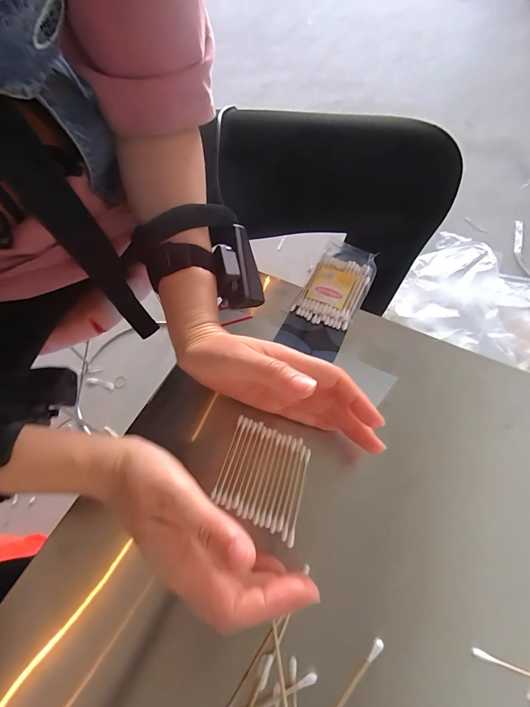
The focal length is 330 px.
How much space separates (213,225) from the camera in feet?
0.97

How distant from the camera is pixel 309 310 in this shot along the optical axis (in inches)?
13.47

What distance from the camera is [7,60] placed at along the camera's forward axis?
0.633 ft

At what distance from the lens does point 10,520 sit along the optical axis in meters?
0.69

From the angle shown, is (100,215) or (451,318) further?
(451,318)

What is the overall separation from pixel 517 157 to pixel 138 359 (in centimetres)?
157.4

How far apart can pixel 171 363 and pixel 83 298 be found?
518 millimetres

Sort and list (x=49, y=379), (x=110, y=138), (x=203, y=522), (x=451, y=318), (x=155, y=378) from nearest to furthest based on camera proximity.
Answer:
(x=203, y=522) < (x=49, y=379) < (x=110, y=138) < (x=451, y=318) < (x=155, y=378)

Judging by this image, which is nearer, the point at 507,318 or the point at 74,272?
the point at 74,272

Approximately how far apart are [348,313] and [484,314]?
1.343 ft

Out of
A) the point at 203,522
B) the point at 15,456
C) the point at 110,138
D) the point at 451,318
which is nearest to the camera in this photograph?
the point at 203,522

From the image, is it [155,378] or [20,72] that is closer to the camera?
[20,72]

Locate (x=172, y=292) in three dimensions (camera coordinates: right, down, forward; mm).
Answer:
(-75, -50, 271)

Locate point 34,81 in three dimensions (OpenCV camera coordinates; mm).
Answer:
(-151, -178, 217)

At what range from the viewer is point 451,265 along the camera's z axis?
72.1cm

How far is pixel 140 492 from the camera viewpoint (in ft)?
0.61

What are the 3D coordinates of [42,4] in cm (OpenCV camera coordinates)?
(-12.3, -19.3, 18.3)

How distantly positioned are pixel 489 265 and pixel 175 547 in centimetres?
72.6

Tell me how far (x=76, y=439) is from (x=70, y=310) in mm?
218

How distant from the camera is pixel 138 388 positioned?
0.84 m

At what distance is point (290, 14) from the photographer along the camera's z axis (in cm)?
196.5

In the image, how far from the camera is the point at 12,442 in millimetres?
204
